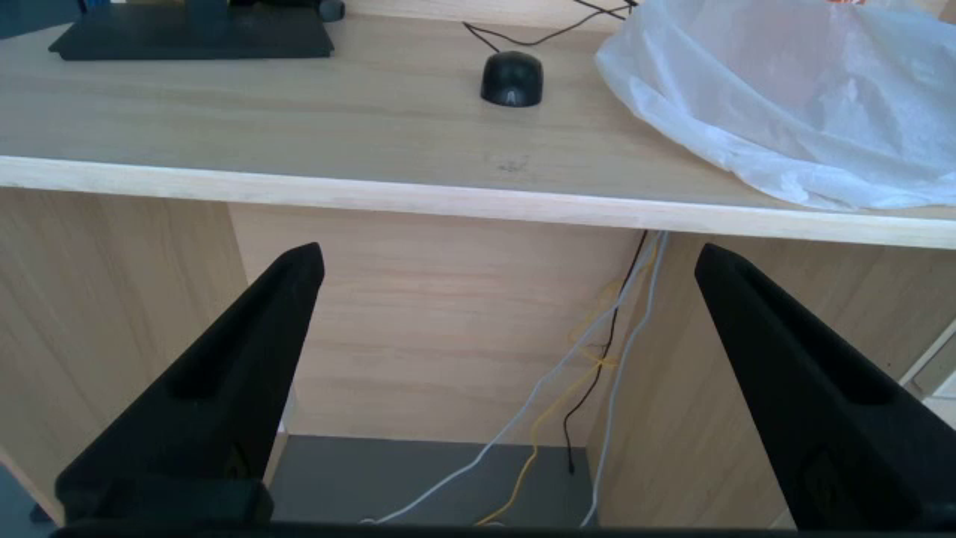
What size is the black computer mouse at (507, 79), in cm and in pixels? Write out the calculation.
Actual size ≈ 4.6 cm
Edge pixels: (483, 79), (542, 79)
Size in pixels = 542 - 483 = 59 px
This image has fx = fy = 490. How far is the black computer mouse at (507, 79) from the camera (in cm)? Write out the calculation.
Distance from the camera = focal length · actual size / size in pixels = 490 · 4.6 / 59 = 38.2 cm
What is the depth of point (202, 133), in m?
0.28
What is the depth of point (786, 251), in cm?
49.8
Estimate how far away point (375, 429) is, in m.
1.11
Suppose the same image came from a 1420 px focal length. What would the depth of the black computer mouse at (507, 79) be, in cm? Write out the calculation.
Distance from the camera = focal length · actual size / size in pixels = 1420 · 4.6 / 59 = 110.7 cm
